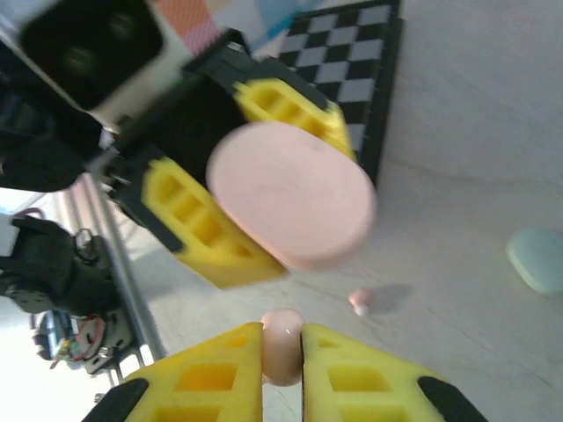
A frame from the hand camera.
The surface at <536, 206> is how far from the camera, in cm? Depth: 33.8 centimeters.
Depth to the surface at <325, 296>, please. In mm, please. The camera is 364 millimeters from the surface at <325, 296>.
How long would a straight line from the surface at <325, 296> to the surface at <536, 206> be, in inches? It comes to 8.9 inches.
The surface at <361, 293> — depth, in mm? About 341 millimeters from the camera.
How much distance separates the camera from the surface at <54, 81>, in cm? Somewhere near 10.7 centimeters.
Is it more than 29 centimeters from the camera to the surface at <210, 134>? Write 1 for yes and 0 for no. 0
